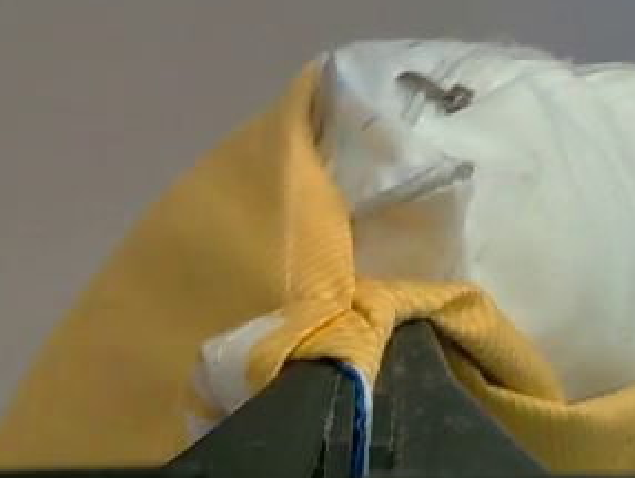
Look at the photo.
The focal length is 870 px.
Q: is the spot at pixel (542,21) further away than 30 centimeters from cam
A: Yes
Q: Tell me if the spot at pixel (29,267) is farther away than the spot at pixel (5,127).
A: Yes
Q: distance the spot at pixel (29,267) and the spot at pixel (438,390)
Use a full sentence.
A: A string stretched from the spot at pixel (29,267) to the spot at pixel (438,390) would measure 55.1 centimeters.
